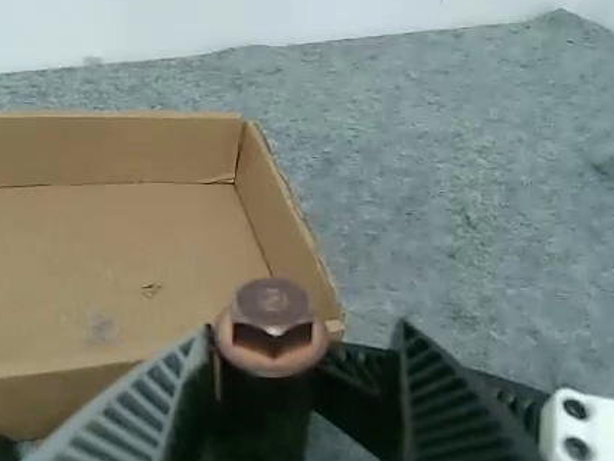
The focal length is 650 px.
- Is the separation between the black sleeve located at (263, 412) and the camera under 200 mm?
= Yes.
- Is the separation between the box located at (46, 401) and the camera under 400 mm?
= Yes.
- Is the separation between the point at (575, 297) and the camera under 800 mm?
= Yes.
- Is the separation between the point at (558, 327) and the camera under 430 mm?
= Yes.
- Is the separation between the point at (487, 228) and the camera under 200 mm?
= No.
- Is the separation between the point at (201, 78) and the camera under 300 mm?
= No.
